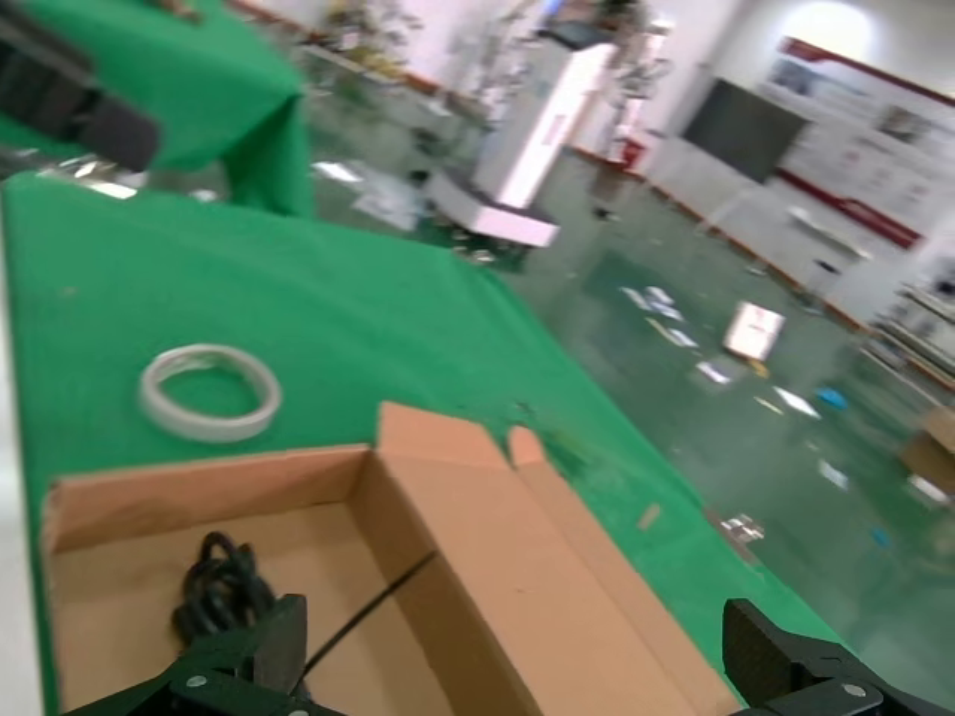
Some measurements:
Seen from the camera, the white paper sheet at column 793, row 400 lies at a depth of 345.1 centimeters.
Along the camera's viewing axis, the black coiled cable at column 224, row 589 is 30.4 centimeters out.
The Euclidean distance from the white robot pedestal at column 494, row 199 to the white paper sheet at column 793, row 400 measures 213.0 centimeters.
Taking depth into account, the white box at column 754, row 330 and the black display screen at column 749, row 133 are 257.7 centimeters apart.
